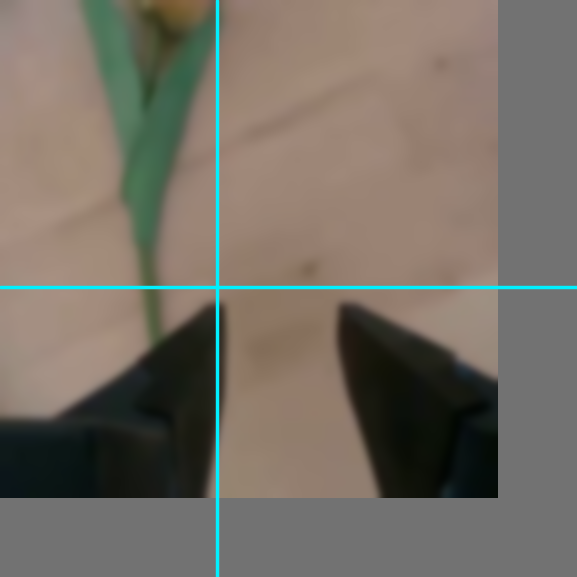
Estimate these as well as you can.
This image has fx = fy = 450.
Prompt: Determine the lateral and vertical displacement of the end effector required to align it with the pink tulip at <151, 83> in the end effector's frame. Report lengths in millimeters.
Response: Shift 46 millimeters left and 58 millimeters up.

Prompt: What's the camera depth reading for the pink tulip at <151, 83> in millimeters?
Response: 180 millimeters from the camera.

